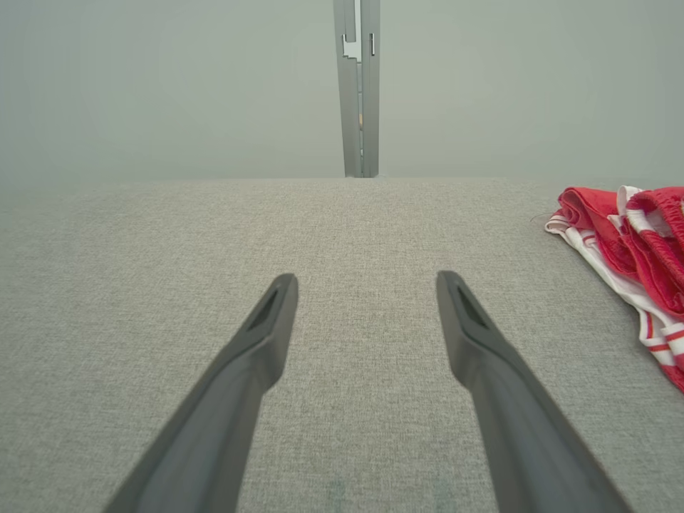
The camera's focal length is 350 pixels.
Query: Does the spot at (39, 266) lie farther from the camera than the spot at (42, 326)? Yes or no?
Result: Yes.
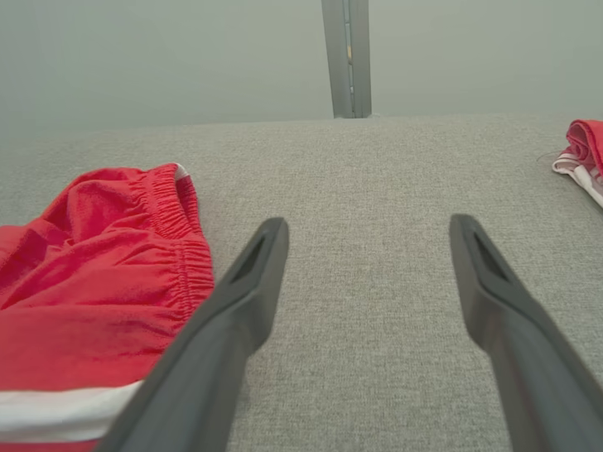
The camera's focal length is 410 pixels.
Query: Does the spot at (217, 4) lie farther from the camera than the spot at (353, 403)? Yes or no?
Result: Yes.
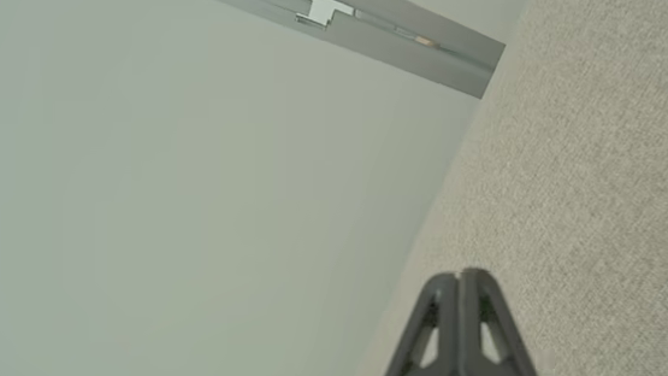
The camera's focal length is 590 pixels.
Query: Does the spot at (521, 212) lie farther from the camera than the spot at (366, 144)? Yes or no?
Result: No.
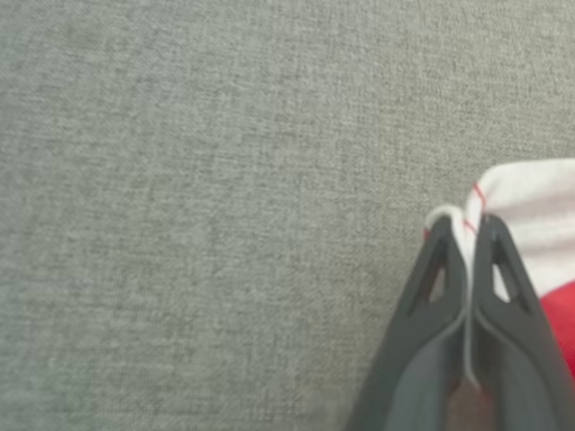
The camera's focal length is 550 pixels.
Query: Does the spot at (289, 146) lie farther from the camera than the spot at (112, 352)? Yes or no?
Result: Yes.
